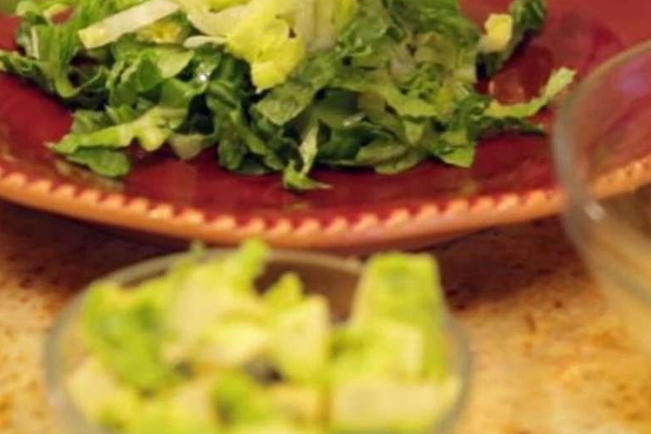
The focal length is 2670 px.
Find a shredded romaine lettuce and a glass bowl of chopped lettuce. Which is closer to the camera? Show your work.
Shredded romaine lettuce: at (272, 44), depth ≈ 79.2 cm
Glass bowl of chopped lettuce: at (257, 400), depth ≈ 61.0 cm
Compare the depths: 61.0 < 79.2
Closer: glass bowl of chopped lettuce
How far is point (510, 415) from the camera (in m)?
0.707
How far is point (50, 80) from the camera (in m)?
0.815
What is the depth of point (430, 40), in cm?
83.8
